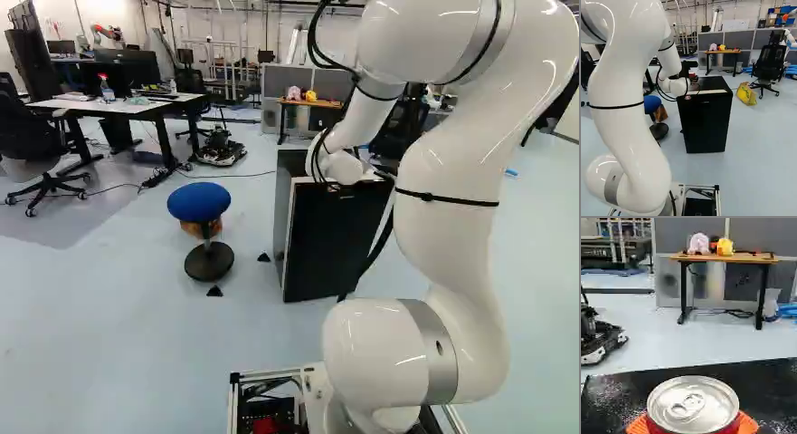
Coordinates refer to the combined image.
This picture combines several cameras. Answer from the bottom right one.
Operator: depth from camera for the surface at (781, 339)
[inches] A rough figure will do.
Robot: 100 in
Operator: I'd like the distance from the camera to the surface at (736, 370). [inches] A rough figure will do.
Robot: 19 in
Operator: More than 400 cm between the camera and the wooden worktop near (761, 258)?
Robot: No
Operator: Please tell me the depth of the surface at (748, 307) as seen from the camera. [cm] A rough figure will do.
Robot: 322 cm
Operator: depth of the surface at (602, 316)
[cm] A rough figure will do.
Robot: 313 cm
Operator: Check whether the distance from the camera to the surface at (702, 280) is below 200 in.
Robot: Yes
